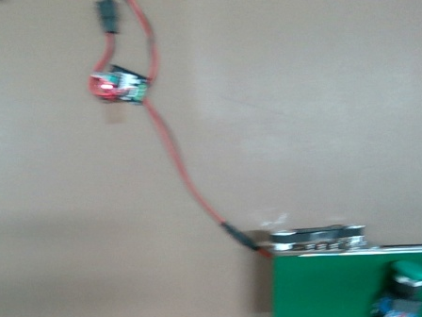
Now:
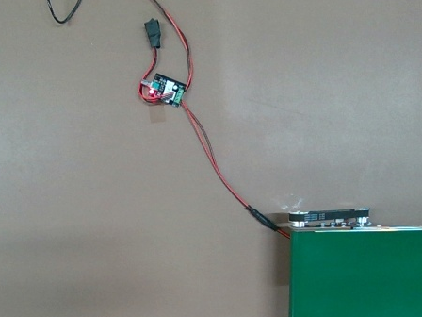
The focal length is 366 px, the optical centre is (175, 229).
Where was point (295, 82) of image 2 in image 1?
[277, 77]
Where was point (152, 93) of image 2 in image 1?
[108, 89]
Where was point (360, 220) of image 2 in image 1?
[352, 240]
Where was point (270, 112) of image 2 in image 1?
[249, 112]
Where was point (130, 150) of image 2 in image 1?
[83, 156]
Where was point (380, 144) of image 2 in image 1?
[374, 150]
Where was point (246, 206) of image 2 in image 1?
[222, 221]
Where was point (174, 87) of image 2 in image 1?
[135, 81]
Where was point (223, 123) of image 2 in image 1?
[194, 124]
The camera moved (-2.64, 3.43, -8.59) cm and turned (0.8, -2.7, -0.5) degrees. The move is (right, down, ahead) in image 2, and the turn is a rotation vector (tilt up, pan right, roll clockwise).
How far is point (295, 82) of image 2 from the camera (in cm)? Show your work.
Match in image 1: (277, 77)
Lens distortion: small
Without the rotation = (277, 77) rotated by (-0.8, 2.7, 0.5) degrees = (297, 82)
Parallax in x = 297 - 295 = 2 px, too small to triangulate
Depth ~ 54.1 cm
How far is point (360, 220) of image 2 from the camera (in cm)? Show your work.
Match in image 1: (352, 240)
Lens distortion: small
Without the rotation = (352, 240) rotated by (-0.8, 2.7, 0.5) degrees = (374, 247)
Parallax in y = 247 - 220 = 27 px
Pixels from centre = 247 - 229 = 18 px
Depth = (focal length * move down - pixels from centre * move ahead) / parallax = (366 * 3.43 - 18 * (-8.59)) / 27 = (1255.38 - (-154.62)) / 27 = 1410 / 27 = 52.2 cm
